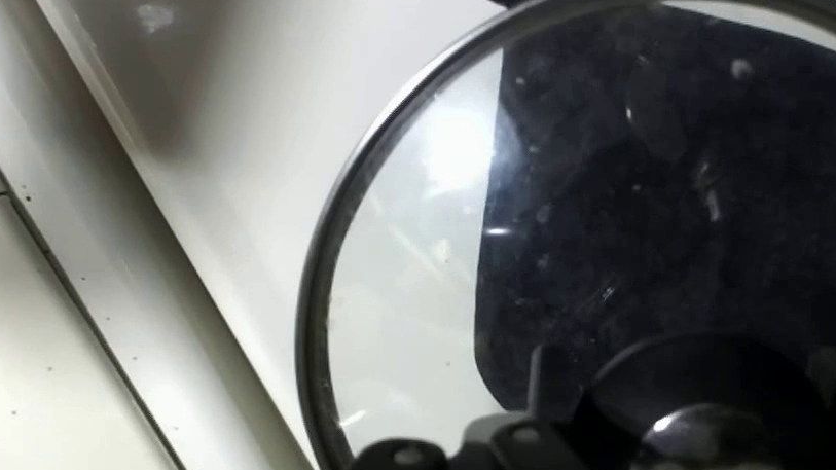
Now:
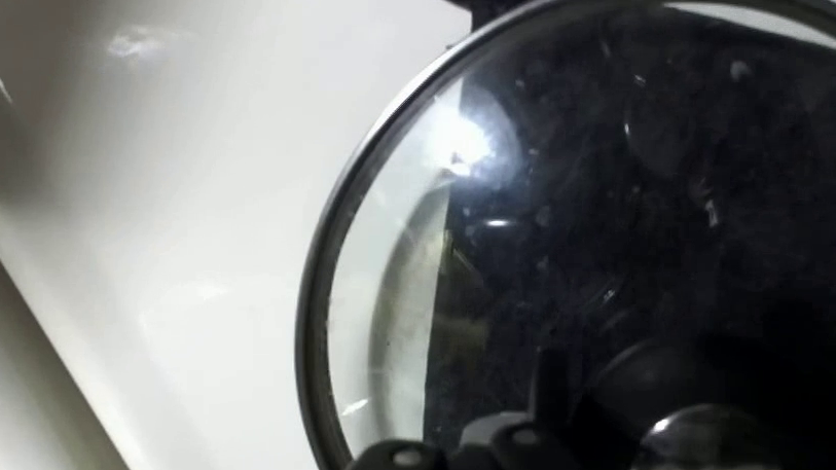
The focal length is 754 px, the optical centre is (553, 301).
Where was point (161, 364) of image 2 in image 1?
[277, 282]
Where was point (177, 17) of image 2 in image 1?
[289, 19]
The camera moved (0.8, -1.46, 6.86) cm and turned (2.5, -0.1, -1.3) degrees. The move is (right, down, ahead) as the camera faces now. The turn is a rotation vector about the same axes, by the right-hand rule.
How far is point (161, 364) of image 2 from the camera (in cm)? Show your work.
Same point in image 1: (277, 282)
Lens distortion: small
Without the rotation = (277, 282) rotated by (-2.5, 0.1, 1.3) degrees = (279, 309)
Parallax in x = 279 − 161 = 118 px
Pixels from centre = 279 − 553 = -274 px
Depth = (focal length × move right − pixels from centre × move ahead) ÷ parallax = (754 × 0.8 − (-274) × 6.86) ÷ 118 = (603.2 − (-1879.64)) ÷ 118 = 2482.84 ÷ 118 = 21.0 cm
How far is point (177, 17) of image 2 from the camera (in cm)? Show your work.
Same point in image 1: (289, 19)
Lens distortion: small
Without the rotation = (289, 19) rotated by (-2.5, 0.1, 1.3) degrees = (300, 50)
Parallax in x = 300 − 177 = 123 px
Pixels from centre = 300 − 553 = -253 px
Depth = (focal length × move right − pixels from centre × move ahead) ÷ parallax = (754 × 0.8 − (-253) × 6.86) ÷ 123 = (603.2 − (-1735.58)) ÷ 123 = 2338.78 ÷ 123 = 19.0 cm
